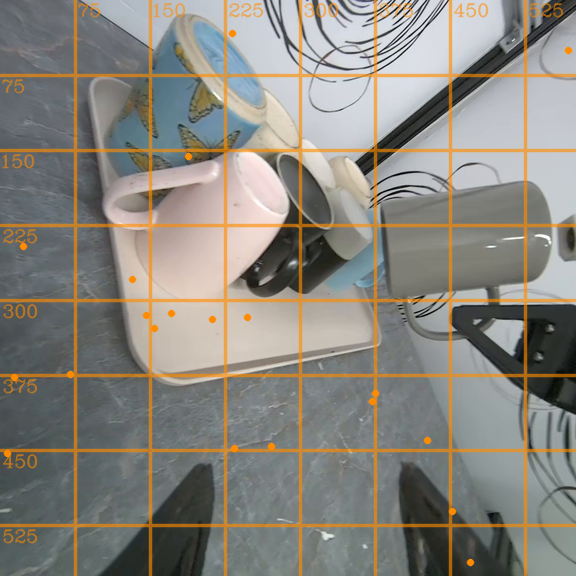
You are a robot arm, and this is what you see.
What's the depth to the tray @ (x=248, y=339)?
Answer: I'd say 11.7 inches.
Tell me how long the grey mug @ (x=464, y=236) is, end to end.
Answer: 4.5 inches, roughly.
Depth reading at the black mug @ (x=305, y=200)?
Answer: Its depth is about 11.5 inches.
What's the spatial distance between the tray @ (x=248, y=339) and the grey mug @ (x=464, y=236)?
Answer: Around 7.7 inches, point to point.
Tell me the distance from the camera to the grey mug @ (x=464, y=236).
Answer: It's about 9.1 inches away.
